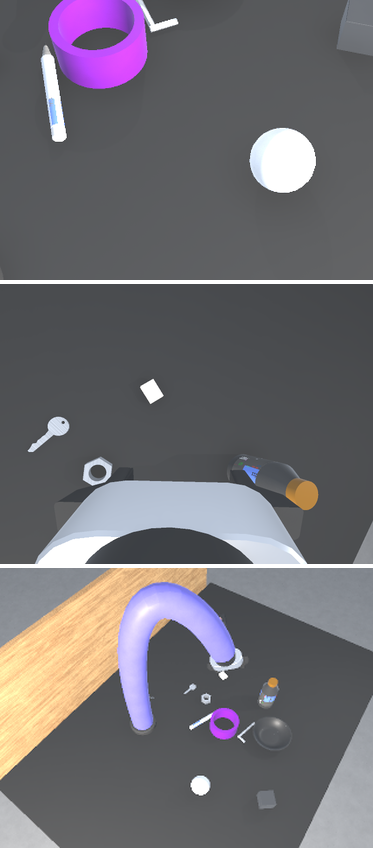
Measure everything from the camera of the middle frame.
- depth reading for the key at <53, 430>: 0.268 metres
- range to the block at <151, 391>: 0.293 metres
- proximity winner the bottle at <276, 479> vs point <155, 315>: the bottle at <276, 479>
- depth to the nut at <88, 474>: 0.267 metres
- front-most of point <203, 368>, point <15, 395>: point <15, 395>
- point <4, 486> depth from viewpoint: 0.255 metres
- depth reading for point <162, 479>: 0.308 metres
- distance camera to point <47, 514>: 0.267 metres
